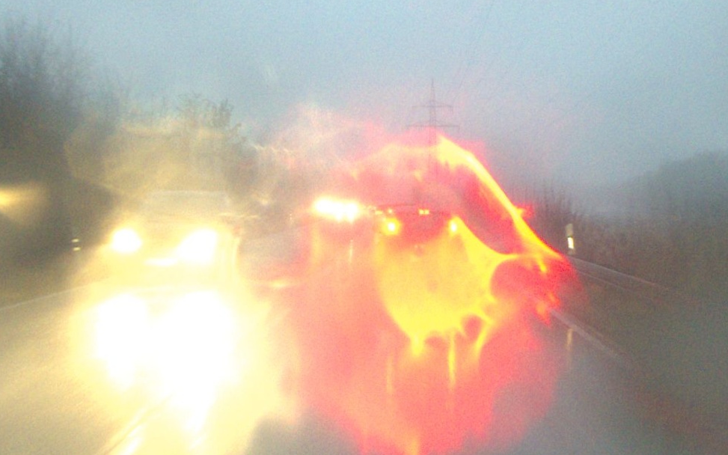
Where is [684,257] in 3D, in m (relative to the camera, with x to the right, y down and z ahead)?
(3.90, 0.36, 14.49)

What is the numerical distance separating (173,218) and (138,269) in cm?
109

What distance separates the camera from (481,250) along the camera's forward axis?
70.9 feet

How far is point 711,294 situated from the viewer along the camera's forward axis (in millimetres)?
13841

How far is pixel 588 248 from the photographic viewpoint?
871 inches

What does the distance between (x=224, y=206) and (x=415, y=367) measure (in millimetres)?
4786

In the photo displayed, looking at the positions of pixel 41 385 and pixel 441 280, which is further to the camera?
pixel 441 280

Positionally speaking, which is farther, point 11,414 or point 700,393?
point 700,393

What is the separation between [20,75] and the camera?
38408mm

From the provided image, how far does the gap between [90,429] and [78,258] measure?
624 inches

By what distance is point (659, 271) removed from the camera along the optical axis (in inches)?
614

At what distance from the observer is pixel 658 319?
15.9 meters

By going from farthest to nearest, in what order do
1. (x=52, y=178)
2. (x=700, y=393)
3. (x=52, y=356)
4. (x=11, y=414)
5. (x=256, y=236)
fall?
(x=52, y=178) > (x=256, y=236) > (x=52, y=356) > (x=700, y=393) > (x=11, y=414)

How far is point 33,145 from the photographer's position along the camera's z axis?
36220mm

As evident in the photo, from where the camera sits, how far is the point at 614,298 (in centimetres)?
1824

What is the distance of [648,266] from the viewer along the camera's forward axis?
52.5ft

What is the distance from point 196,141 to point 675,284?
33.8m

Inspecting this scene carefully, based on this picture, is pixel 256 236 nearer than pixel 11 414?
No

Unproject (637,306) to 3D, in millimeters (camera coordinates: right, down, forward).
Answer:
(3821, 1053, 16722)

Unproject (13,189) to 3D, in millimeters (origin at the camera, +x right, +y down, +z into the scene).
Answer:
(-9050, -939, 31715)

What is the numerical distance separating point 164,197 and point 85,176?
17076 millimetres

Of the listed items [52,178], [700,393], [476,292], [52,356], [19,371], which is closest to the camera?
[700,393]

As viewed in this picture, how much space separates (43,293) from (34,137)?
18028 mm
